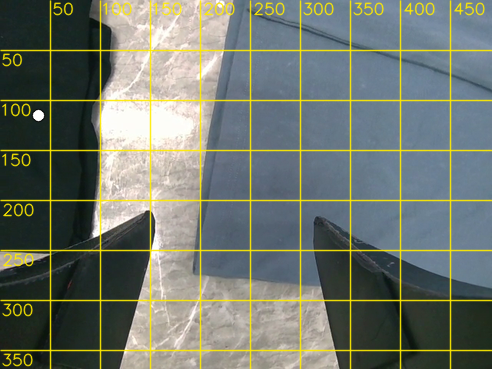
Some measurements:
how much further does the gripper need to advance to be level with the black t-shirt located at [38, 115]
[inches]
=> 3.8
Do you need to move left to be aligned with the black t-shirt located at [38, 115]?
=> Yes
